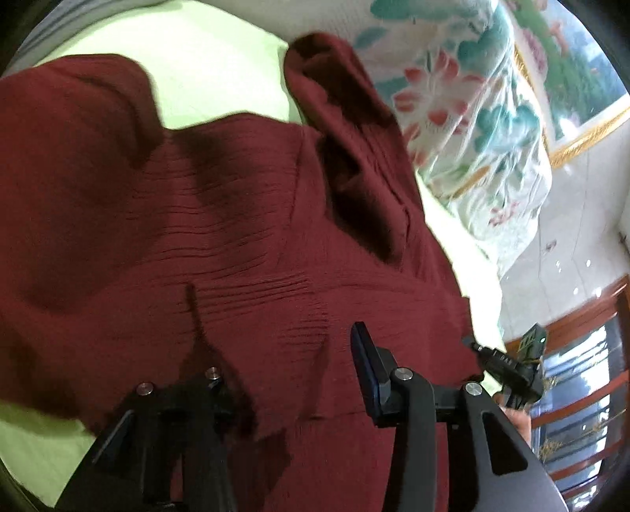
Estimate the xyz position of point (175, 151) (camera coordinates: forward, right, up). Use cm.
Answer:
(9.7, -6.6, 5.6)

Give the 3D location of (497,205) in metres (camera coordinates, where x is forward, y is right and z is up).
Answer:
(0.477, 0.476, 0.153)

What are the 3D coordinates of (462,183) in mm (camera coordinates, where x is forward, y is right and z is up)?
(394, 297, 161)

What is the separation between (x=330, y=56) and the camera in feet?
0.536

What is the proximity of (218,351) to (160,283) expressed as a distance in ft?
0.117

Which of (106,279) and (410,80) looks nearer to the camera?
(106,279)

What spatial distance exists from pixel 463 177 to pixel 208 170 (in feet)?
1.503

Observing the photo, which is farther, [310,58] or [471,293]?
[471,293]

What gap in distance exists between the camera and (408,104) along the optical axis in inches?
10.67

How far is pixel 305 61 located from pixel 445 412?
0.896 ft

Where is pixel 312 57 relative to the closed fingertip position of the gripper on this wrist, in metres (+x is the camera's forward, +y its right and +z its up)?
(0.040, 0.001, 0.233)

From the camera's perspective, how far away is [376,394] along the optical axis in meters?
0.069

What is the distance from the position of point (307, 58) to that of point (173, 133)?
16.7cm

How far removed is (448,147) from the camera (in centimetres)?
32.5

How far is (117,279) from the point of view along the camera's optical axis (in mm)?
75

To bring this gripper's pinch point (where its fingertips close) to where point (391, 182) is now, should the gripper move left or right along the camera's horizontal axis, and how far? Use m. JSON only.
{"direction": "right", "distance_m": 0.087}

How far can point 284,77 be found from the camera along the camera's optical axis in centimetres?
17.9

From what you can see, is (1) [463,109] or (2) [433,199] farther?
(2) [433,199]

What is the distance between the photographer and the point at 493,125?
0.282 m

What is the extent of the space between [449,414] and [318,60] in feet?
0.875

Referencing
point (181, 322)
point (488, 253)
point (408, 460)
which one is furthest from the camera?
point (488, 253)

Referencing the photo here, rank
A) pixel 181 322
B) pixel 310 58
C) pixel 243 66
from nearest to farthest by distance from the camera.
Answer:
pixel 181 322 → pixel 243 66 → pixel 310 58

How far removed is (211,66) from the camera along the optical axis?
0.404 ft

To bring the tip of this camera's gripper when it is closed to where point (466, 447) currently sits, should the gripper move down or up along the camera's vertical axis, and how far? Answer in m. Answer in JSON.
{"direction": "down", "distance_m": 0.018}

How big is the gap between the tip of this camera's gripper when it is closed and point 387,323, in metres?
0.067

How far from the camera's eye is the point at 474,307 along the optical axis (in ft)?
1.318

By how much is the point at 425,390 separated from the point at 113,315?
115 mm
